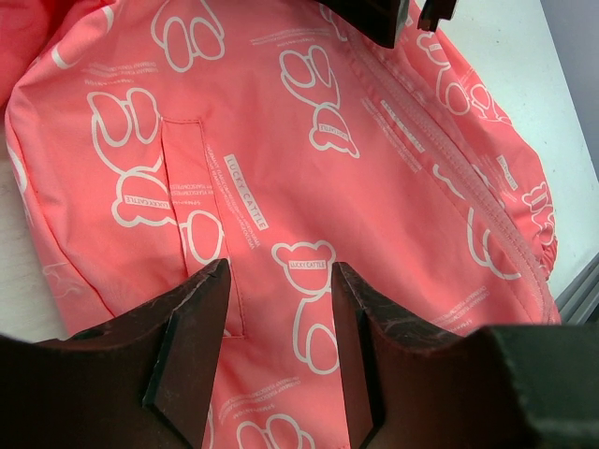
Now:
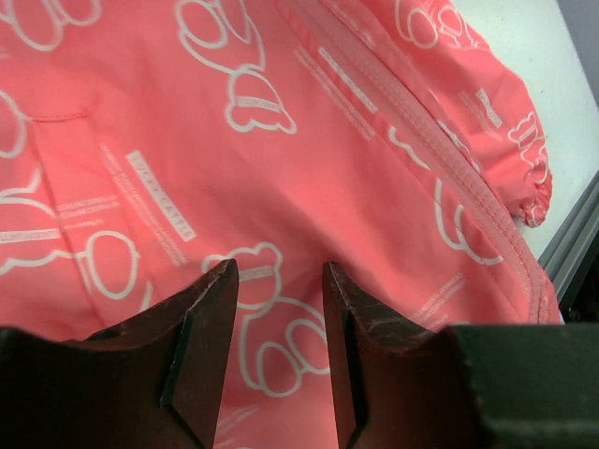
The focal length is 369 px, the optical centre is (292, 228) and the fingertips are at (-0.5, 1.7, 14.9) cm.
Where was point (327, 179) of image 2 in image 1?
[378, 195]
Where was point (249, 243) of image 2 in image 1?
[311, 239]
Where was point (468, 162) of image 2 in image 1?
[495, 198]
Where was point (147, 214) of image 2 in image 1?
[233, 204]
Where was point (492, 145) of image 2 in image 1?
[508, 204]
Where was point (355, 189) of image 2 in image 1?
[399, 207]
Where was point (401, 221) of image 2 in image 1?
[438, 237]
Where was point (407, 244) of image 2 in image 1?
[442, 257]
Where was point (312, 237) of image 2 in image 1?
[362, 241]
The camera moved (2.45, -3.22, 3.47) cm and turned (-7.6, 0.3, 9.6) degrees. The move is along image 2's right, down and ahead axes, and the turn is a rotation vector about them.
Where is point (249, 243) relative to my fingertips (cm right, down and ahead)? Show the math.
In image 1: (311, 239)
Lens distortion: small
Corrected for the turn = (311, 239) rotated by (7.6, -0.3, -9.6) degrees = (307, 187)
Parallax in x = 307 − 249 = 58 px
Pixels from centre = 307 − 292 = 15 px
Depth = (focal length × move right − pixels from centre × move ahead) ÷ parallax = (369 × 2.45 − 15 × 3.47) ÷ 58 = (904.05 − 52.05) ÷ 58 = 852 ÷ 58 = 14.7 cm
Right of the camera = (x − centre x) × depth ÷ focal length = (249 − 292) × 14.7 ÷ 369 = -1.7 cm
Down from the camera = (y − centre y) × depth ÷ focal length = (243 − 228) × 14.7 ÷ 369 = 0.6 cm
From the fingertips = (right, down, depth) − fingertips = (-1.7, 0.6, 14.7) − (-0.5, 1.7, 14.9) = (-1.2, -1.1, -0.2) cm
Would the fingertips close on that exact spot? maybe
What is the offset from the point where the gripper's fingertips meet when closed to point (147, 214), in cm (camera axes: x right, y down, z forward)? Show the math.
In image 1: (233, 204)
Lens distortion: small
Corrected for the turn = (233, 204) rotated by (7.6, -0.3, -9.6) degrees = (223, 165)
Parallax in x = 223 − 147 = 76 px
Pixels from centre = 223 − 292 = -69 px
Depth = (focal length × move right − pixels from centre × move ahead) ÷ parallax = (369 × 2.45 − (-69) × 3.47) ÷ 76 = (904.05 − (-239.43)) ÷ 76 = 1143.48 ÷ 76 = 15.0 cm
Right of the camera = (x − centre x) × depth ÷ focal length = (147 − 292) × 15.0 ÷ 369 = -5.9 cm
Down from the camera = (y − centre y) × depth ÷ focal length = (214 − 228) × 15.0 ÷ 369 = -0.6 cm
From the fingertips = (right, down, depth) − fingertips = (-5.9, -0.6, 15.0) − (-0.5, 1.7, 14.9) = (-5.4, -2.3, 0.1) cm
Would the fingertips close on that exact spot? no
